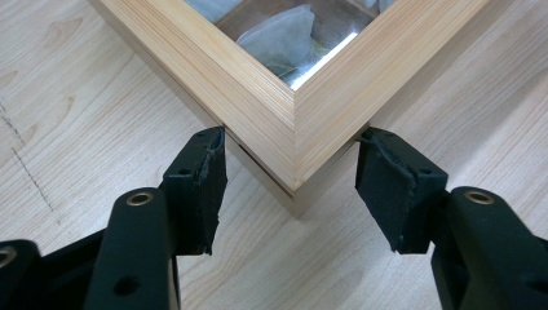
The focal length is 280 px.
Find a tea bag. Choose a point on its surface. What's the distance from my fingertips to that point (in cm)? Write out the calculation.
Where the fingertips would meet: pixel (299, 160), depth ≈ 11.2 cm
Tea bag: pixel (277, 41), depth ≈ 14.1 cm
Ahead = object depth − fingertip depth = 14.1 − 11.2 = 2.9 cm
Right of the fingertips ≈ -0.8 cm
Down from the fingertips ≈ -5.9 cm
Straight-line distance = √(ahead² + right² + down²) = √(2.9² + (-0.8)² + (-5.9)²) = 6.6 cm
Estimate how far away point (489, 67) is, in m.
0.186
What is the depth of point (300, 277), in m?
0.158
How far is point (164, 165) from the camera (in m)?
0.187
